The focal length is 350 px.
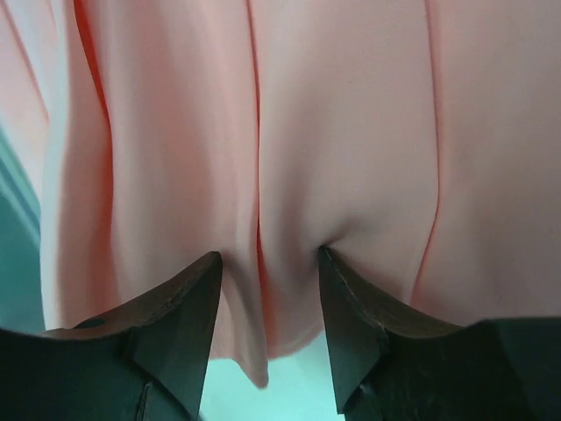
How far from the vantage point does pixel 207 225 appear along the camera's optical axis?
0.521 feet

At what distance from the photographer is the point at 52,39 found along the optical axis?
15.4 centimetres

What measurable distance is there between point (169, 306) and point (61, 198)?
0.106 meters

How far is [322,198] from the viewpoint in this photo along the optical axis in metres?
0.127

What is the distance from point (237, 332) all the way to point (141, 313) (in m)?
0.102

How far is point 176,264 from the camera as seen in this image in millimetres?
170

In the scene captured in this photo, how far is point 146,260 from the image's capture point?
0.171 meters

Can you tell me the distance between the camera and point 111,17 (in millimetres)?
132

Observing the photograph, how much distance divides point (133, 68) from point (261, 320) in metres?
0.122

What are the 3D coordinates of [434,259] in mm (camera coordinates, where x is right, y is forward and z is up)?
(53, 120, -16)

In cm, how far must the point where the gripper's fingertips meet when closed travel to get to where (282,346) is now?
5.2

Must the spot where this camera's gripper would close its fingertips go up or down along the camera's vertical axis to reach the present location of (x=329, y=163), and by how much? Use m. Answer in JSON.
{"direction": "up", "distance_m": 0.036}

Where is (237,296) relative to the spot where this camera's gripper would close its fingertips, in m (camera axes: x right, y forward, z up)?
(-0.016, 0.014, -0.020)

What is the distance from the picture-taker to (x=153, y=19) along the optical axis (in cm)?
13.1

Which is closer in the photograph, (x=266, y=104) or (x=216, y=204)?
(x=266, y=104)

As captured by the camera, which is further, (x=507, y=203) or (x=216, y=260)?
(x=216, y=260)

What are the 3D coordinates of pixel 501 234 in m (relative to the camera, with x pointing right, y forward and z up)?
(0.066, 0.103, -0.006)

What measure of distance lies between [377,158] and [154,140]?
0.310 ft

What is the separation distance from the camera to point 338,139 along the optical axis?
4.58 inches

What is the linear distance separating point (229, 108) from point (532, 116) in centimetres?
9.8

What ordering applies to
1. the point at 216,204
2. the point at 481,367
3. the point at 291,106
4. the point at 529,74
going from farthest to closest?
1. the point at 216,204
2. the point at 291,106
3. the point at 529,74
4. the point at 481,367

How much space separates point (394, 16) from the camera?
9.5 centimetres

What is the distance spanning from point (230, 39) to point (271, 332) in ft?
0.420

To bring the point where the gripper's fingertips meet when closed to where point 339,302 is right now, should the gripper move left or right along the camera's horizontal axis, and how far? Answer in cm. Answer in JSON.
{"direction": "right", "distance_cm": 2.2}

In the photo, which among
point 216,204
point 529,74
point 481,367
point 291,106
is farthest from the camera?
point 216,204

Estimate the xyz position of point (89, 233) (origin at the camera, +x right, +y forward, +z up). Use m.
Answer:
(-0.094, 0.168, -0.010)

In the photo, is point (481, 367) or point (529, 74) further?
point (529, 74)
